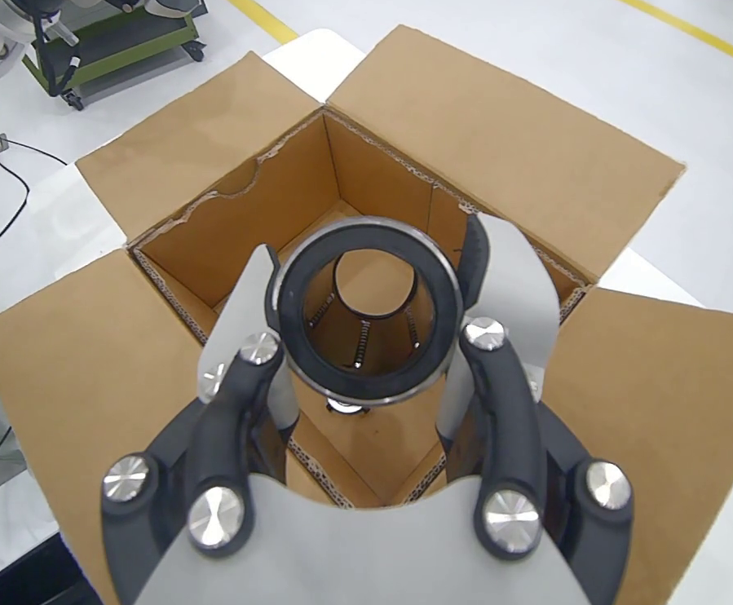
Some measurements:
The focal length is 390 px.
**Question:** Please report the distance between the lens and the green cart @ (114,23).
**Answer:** 152.4 cm

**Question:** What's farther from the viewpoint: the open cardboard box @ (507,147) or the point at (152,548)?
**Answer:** the open cardboard box @ (507,147)

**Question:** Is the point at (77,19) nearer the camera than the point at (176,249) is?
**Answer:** no

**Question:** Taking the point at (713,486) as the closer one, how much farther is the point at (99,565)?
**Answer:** 5.9 cm

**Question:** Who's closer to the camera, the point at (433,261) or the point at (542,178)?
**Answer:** the point at (433,261)

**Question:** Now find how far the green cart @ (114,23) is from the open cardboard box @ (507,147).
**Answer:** 202.8 cm

